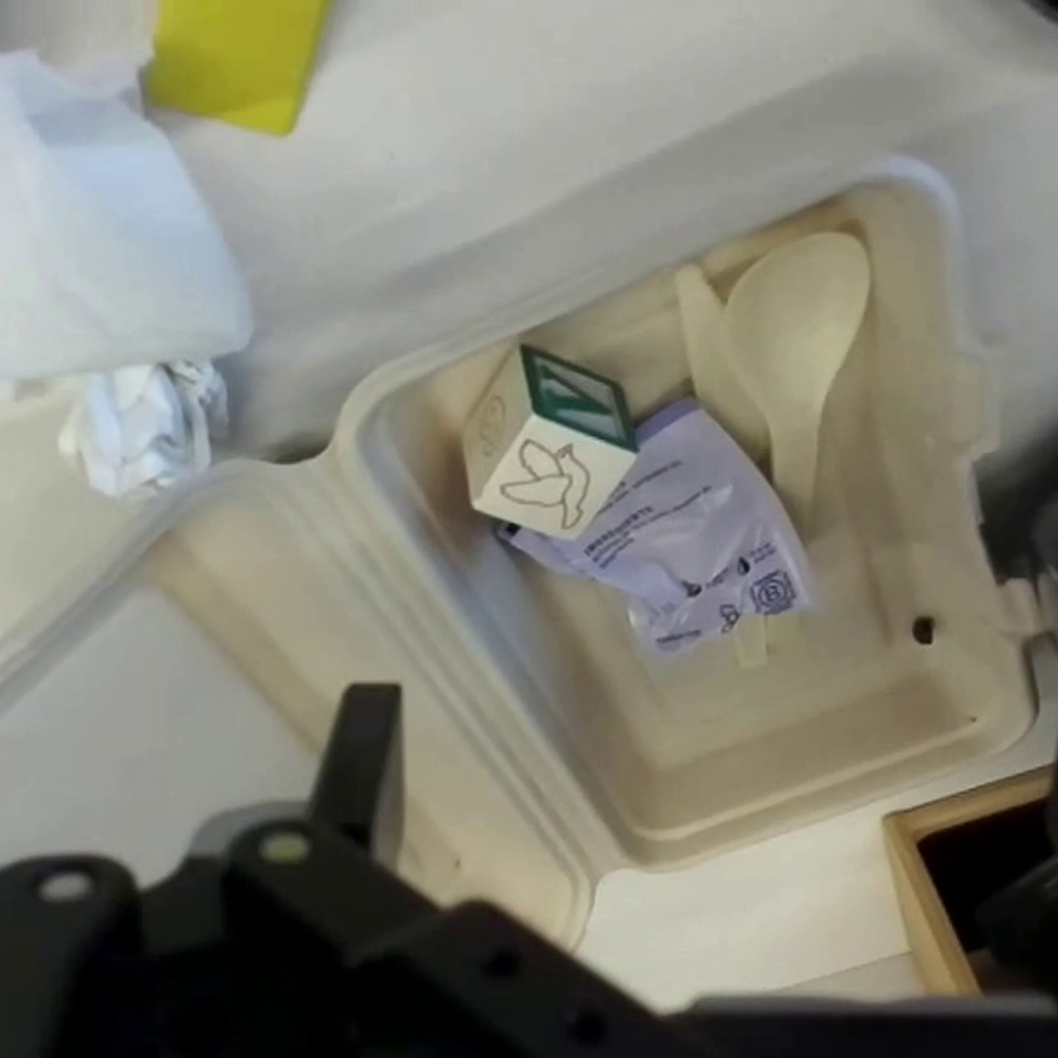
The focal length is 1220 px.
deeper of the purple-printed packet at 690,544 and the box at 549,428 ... the purple-printed packet
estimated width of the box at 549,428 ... 0.040 m
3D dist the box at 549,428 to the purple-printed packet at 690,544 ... 0.076 m
